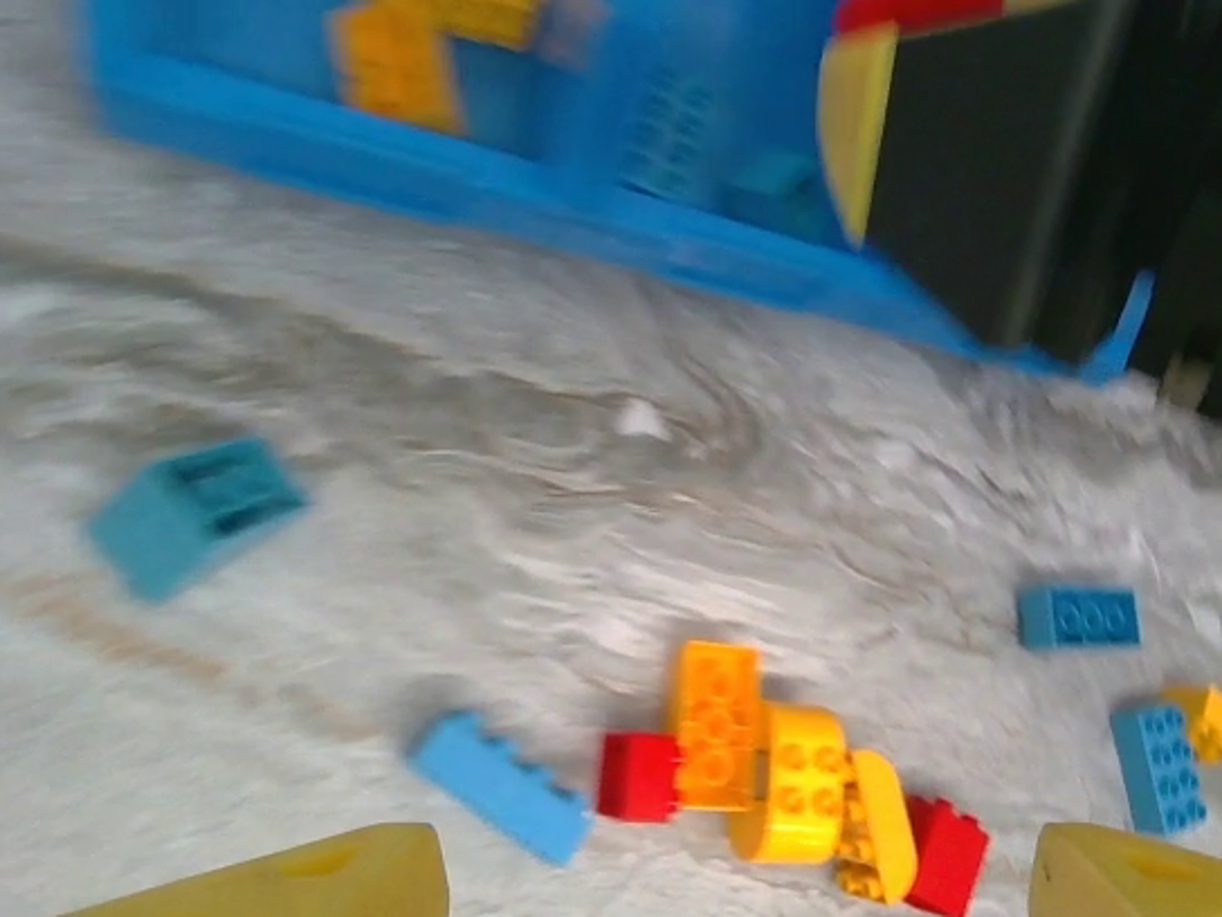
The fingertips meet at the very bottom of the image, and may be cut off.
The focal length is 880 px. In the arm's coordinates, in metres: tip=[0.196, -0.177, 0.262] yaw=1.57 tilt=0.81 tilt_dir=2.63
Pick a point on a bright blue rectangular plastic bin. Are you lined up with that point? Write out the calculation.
Bright blue rectangular plastic bin: at (666, 158)
Spot straight below the gripper: (413, 790)
Offset right in the picture ≈ 0.078 m
Offset up in the picture ≈ 0.264 m
Picture right, in the arm's axes = (cos(yaw), sin(yaw)) = (cos(1.57), sin(1.57)) = (0.001, 1.000)
Picture up, in the arm's axes = (-sin(yaw), cos(yaw)) = (-1.000, 0.001)
Move = offset right × picture right + offset up × picture up = 0.078 × (0.001, 1.000) + 0.264 × (-1.000, 0.001) = (-0.264, 0.078) m
Goal = tip + move = (0.196, -0.177) + (-0.264, 0.078) = (-0.068, -0.099) m
Distance to move = √((-0.264)² + 0.078²) = 0.275 m
Lined up (within 0.02 m)? 0.275 ≥ 0.02, so no
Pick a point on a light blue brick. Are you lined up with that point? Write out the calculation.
Light blue brick: at (1155, 754)
Spot straight below the gripper: (413, 790)
Offset right in the picture ≈ 0.358 m
Offset up in the picture ≈ 0.014 m
Picture right, in the arm's axes = (cos(yaw), sin(yaw)) = (cos(1.57), sin(1.57)) = (0.001, 1.000)
Picture up, in the arm's axes = (-sin(yaw), cos(yaw)) = (-1.000, 0.001)
Move = offset right × picture right + offset up × picture up = 0.358 × (0.001, 1.000) + 0.014 × (-1.000, 0.001) = (-0.014, 0.358) m
Goal = tip + move = (0.196, -0.177) + (-0.014, 0.358) = (0.182, 0.181) m
Distance to move = √((-0.014)² + 0.358²) = 0.358 m
Lined up (within 0.02 m)? 0.358 ≥ 0.02, so no
